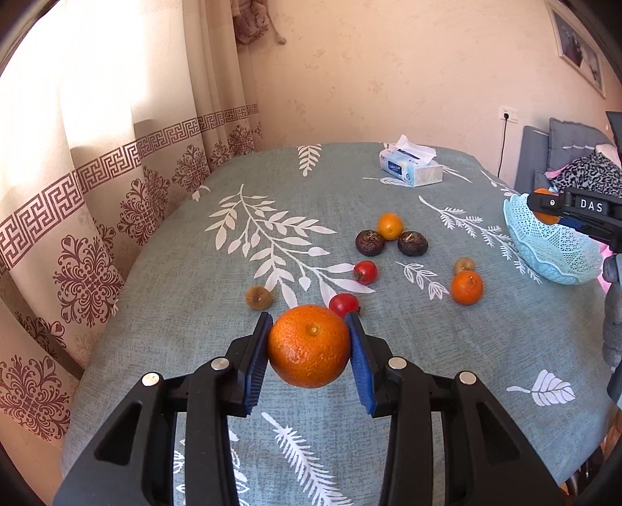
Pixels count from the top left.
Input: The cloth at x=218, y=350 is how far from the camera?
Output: 0.205 metres
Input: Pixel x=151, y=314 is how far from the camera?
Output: 0.231 metres
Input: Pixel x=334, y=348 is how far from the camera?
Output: 0.092 metres
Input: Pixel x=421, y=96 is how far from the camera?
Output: 0.958 metres
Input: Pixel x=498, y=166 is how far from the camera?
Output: 1.128 metres
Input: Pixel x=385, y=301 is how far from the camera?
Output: 0.243 metres
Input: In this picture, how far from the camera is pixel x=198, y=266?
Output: 0.303 metres
